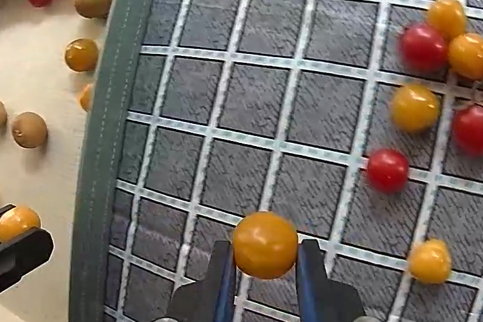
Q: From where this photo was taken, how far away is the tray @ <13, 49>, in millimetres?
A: Around 288mm.
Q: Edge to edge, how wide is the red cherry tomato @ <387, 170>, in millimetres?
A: 19mm or so.
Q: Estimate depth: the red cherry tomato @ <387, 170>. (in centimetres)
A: I'd estimate 16.3cm.
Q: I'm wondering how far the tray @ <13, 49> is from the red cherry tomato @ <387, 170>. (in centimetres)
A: Straight line: 31.9cm.
